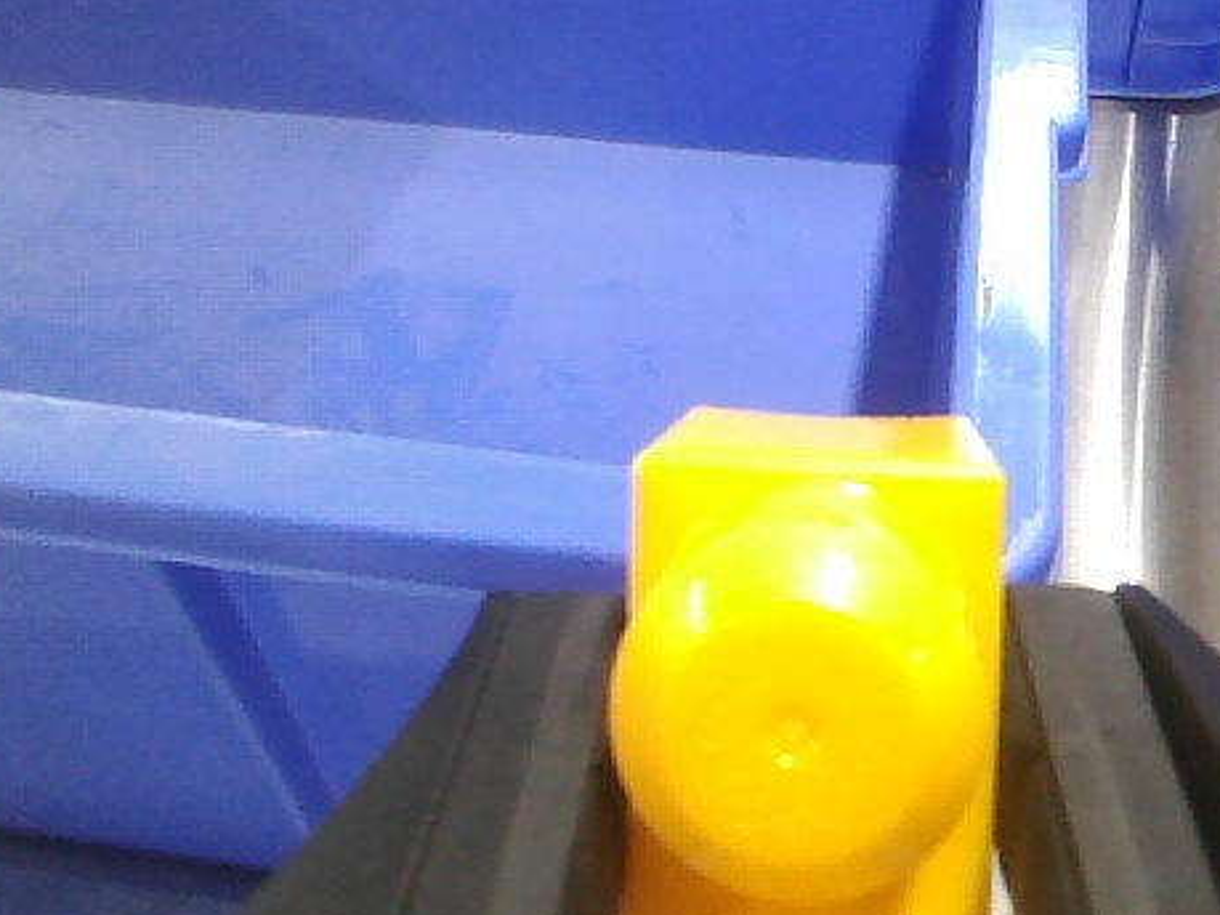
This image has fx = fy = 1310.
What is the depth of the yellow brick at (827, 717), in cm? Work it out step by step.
True span ~ 2.7 cm
Edge pixels: (608, 709), (999, 724)
Apparent span = sqrt((999 - 608)**2 + (724 - 709)**2) = 391 px
Depth = focal length * true span / apparent span = 1310 * 2.7 / 391 = 9.0 cm
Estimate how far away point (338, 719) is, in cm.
26.0
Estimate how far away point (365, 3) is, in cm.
52.3
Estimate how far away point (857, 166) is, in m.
0.534
